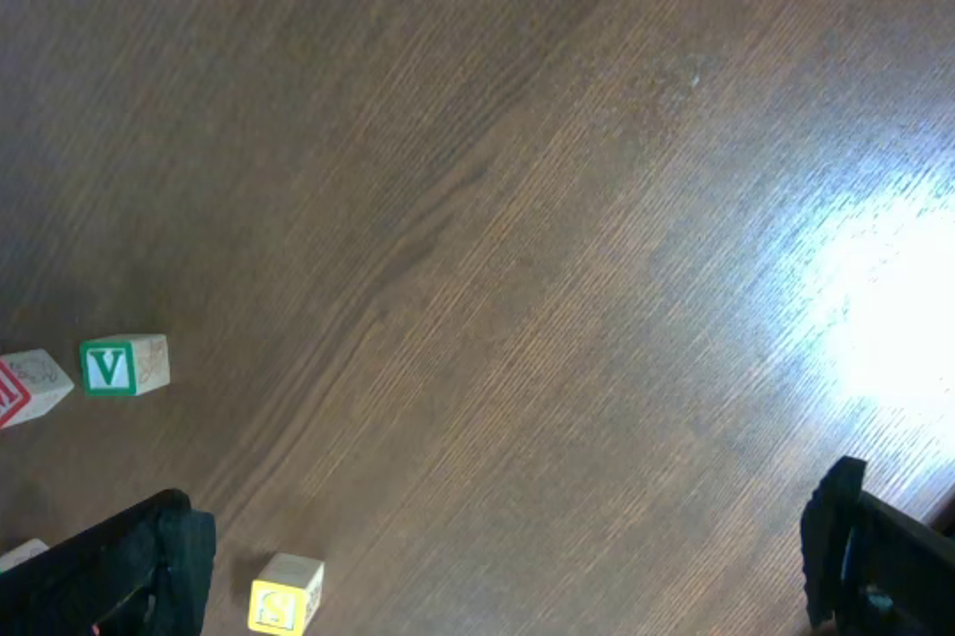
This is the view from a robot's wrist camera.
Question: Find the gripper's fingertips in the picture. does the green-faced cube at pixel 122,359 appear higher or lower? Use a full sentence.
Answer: In the picture, the green-faced cube at pixel 122,359 appears higher than the gripper's fingertips.

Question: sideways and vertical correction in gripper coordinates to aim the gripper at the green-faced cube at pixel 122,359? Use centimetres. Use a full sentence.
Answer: The in-plane displacement from the gripper axis to the green-faced cube at pixel 122,359 amounts to 19.0 centimetres to the left and 7.6 centimetres down.

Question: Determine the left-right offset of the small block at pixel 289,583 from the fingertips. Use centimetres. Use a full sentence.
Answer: In the left-right direction, the small block at pixel 289,583 is displaced from the claw by 10.4 centimetres to the left.

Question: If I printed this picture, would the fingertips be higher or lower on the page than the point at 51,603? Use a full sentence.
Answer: In the picture, the fingertips appear higher than the point at 51,603.

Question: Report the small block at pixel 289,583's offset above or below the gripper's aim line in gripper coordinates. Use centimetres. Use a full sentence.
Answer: The up/down move of the end effector in its own frame that lines it up with the small block at pixel 289,583 is 19.3 centimetres down.

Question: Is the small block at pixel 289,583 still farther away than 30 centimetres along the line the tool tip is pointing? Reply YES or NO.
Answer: NO

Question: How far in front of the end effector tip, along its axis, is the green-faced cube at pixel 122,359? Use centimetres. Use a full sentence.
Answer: The along-axis distance from the fingertips to the green-faced cube at pixel 122,359 works out to 19.4 centimetres.

